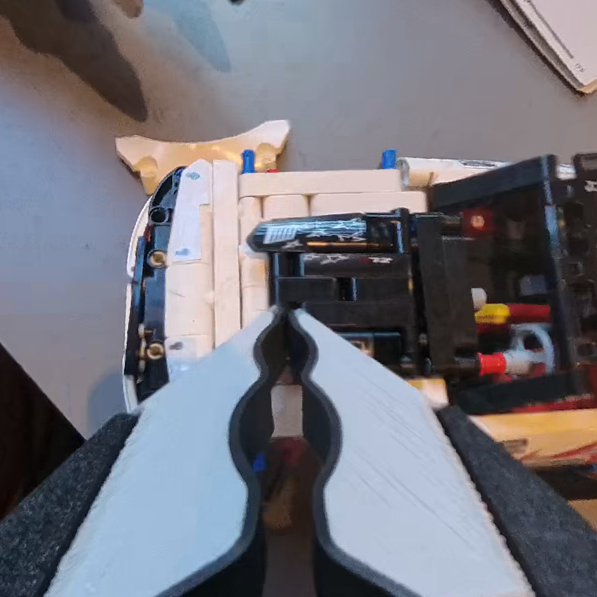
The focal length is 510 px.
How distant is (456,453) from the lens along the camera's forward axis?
0.278ft

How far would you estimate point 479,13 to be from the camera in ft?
0.887

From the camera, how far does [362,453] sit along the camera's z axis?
8.5cm

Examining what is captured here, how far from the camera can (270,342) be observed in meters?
0.123

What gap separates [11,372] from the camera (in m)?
0.221

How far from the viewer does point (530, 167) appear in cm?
16.3

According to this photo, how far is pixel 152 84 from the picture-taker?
0.792 ft

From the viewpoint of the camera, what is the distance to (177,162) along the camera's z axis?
0.712ft

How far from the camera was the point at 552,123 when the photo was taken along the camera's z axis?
25.3 cm

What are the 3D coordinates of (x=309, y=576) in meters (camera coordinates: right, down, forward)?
(0.004, 0.103, 0.176)
